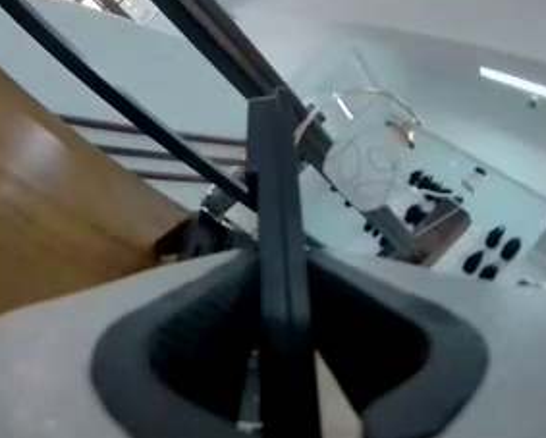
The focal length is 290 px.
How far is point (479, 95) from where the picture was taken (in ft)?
9.87

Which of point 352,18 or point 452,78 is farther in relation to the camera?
point 452,78

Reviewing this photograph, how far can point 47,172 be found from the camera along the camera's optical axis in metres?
0.29

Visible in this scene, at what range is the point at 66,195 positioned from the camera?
0.30 m

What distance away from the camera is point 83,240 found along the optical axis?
0.29m

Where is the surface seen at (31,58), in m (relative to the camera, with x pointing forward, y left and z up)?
(1.242, 1.456, 0.815)

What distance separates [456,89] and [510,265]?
7.499ft

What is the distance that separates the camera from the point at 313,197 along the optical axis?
4477mm

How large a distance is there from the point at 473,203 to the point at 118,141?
355.8 cm

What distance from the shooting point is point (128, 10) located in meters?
3.83

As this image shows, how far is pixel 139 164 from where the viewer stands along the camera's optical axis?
2080 millimetres

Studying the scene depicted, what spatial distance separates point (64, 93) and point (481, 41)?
270.2 centimetres

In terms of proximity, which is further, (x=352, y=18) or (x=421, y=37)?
(x=352, y=18)

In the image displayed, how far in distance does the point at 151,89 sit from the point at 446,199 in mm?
1848

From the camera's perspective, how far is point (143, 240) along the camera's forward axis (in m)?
0.38

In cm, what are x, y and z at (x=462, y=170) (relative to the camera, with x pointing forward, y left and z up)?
(318.5, -228.0, 44.4)

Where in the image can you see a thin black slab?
(271, 188)

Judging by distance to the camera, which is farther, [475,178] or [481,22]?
[481,22]
